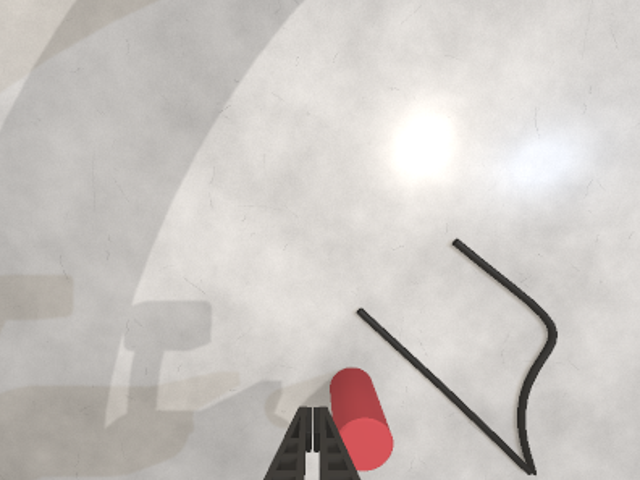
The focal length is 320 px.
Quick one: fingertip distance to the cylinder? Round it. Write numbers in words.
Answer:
Three centimetres.
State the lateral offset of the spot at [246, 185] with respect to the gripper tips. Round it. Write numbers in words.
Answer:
Four centimetres to the left.
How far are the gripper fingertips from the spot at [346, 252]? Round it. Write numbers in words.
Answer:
Ten centimetres.
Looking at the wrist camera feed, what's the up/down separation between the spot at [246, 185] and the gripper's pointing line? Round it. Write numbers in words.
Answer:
Ten centimetres up.
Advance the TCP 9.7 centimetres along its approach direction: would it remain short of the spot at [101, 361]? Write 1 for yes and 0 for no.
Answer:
0
